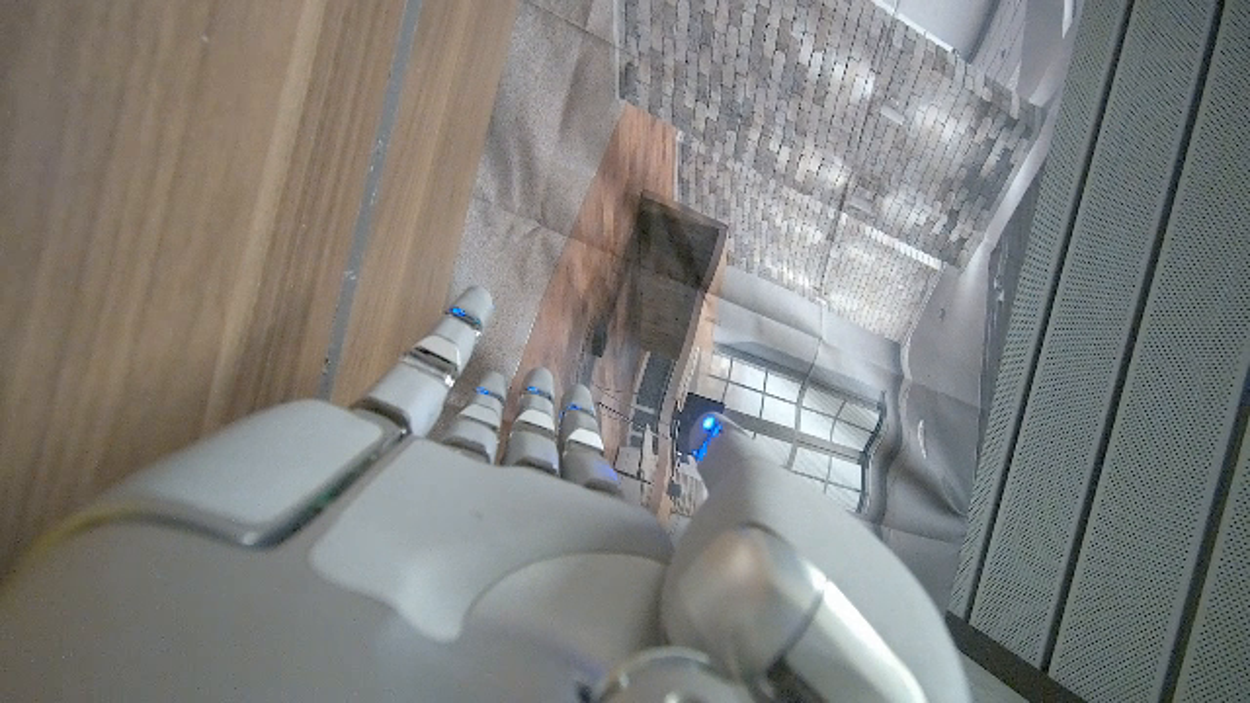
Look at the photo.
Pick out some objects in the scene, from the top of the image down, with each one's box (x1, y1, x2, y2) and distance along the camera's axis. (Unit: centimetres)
grey perforated panel: [971, 0, 1215, 666]; 114.0 cm
grey perforated panel: [949, 0, 1127, 619]; 125.9 cm
brown wooden panel: [332, 0, 518, 402]; 31.4 cm
white framed window: [695, 348, 881, 512]; 62.2 cm

